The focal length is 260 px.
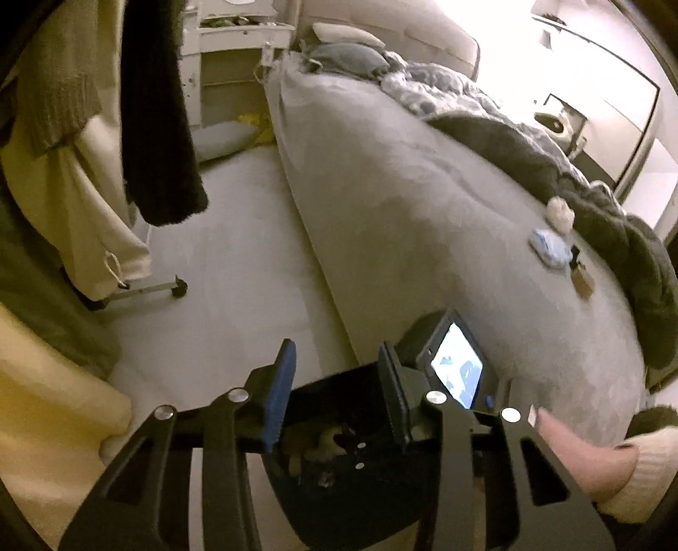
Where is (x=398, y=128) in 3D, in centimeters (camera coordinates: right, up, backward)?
(12.6, 31.2, -45.7)

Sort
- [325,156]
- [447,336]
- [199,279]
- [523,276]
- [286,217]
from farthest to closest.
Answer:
[286,217]
[199,279]
[325,156]
[523,276]
[447,336]

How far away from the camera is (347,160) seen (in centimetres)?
48.3

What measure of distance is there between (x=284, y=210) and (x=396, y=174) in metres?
0.583

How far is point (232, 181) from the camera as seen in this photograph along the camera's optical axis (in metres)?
0.950

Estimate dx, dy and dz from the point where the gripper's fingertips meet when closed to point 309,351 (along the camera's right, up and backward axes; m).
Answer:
(-0.065, -0.131, -0.466)

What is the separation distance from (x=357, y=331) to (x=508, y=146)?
20.49 inches

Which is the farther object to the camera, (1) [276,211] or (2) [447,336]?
(1) [276,211]

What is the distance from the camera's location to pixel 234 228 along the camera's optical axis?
794mm

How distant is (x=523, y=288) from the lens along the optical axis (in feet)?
0.765

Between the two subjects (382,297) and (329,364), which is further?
(329,364)

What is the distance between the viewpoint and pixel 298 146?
74.3 cm

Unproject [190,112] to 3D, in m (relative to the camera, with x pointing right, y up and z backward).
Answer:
(-0.805, 0.926, -1.043)

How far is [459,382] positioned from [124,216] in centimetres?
44.4

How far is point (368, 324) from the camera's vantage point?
43.7cm

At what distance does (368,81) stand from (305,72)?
0.853 feet

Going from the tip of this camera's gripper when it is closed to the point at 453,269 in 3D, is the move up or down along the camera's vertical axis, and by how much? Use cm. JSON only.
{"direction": "up", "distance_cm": 4.8}

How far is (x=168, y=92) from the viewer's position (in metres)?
0.236

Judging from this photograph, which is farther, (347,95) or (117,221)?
(347,95)

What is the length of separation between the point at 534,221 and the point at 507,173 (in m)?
0.177

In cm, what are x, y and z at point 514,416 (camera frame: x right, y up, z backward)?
(5.7, -4.4, -6.1)

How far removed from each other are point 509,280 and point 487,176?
25.9 cm

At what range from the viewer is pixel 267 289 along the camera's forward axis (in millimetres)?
678

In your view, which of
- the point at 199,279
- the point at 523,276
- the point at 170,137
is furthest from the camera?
the point at 199,279

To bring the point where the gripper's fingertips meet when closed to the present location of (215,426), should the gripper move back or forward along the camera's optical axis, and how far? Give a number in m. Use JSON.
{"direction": "back", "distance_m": 0.071}

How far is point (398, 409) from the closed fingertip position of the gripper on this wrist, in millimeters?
60

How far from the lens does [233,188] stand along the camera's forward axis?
91.9cm
